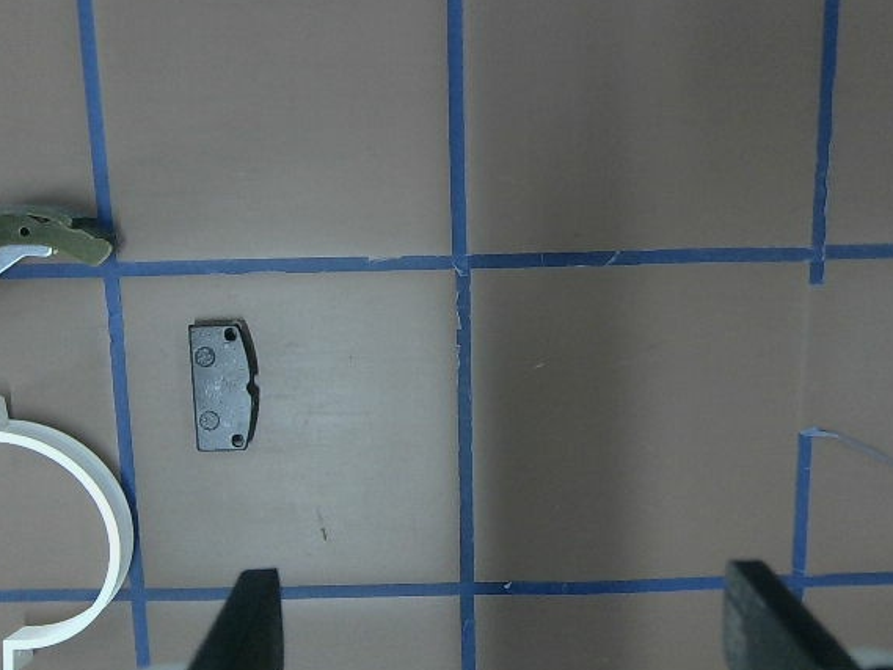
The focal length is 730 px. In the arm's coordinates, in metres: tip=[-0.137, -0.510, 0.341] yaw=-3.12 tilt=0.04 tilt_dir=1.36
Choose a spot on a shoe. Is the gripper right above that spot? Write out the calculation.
Shoe: at (5, 247)
Spot straight below the gripper: (463, 332)
Error right in the picture ~ -0.299 m
Error up in the picture ~ 0.060 m
Picture right, in the arm's axes = (cos(yaw), sin(yaw)) = (cos(-3.12), sin(-3.12)) = (-1.000, -0.022)
Picture up, in the arm's axes = (-sin(yaw), cos(yaw)) = (0.022, -1.000)
Move = error right * picture right + error up * picture up = -0.299 * (-1.000, -0.022) + 0.060 * (0.022, -1.000) = (0.300, -0.053) m
Goal = tip + move = (-0.137, -0.510) + (0.300, -0.053) = (0.163, -0.563) m
Distance to move = sqrt(0.300**2 + (-0.053)**2) = 0.305 m
Lined up (within 0.02 m)? 0.305 >= 0.02, so no
